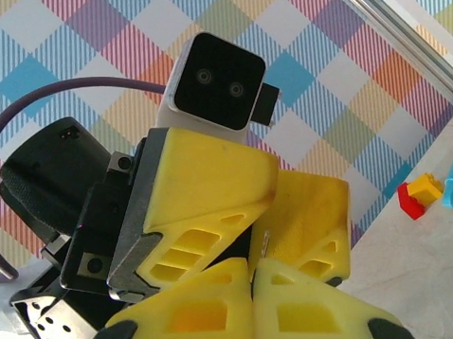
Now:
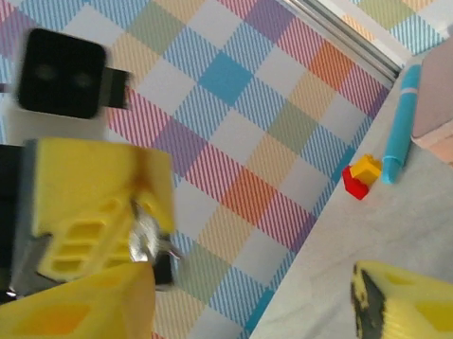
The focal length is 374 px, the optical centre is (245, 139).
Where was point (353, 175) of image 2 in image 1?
[409, 193]
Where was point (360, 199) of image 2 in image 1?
[415, 219]
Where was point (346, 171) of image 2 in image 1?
[402, 188]
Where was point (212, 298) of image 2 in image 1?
hidden
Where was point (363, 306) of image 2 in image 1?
on the gripper
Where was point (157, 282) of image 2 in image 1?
moved
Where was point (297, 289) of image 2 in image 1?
hidden
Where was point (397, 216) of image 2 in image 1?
out of view
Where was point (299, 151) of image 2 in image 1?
[353, 160]
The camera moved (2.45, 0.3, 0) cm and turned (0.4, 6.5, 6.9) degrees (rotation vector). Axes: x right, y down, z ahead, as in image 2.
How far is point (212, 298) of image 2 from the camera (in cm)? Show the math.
In image 1: hidden, so can't triangulate
Depth by eye ~ 70.9 cm
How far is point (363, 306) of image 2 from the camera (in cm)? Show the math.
In image 1: it moves with the camera, so can't triangulate
Depth by eye ~ 8.5 cm
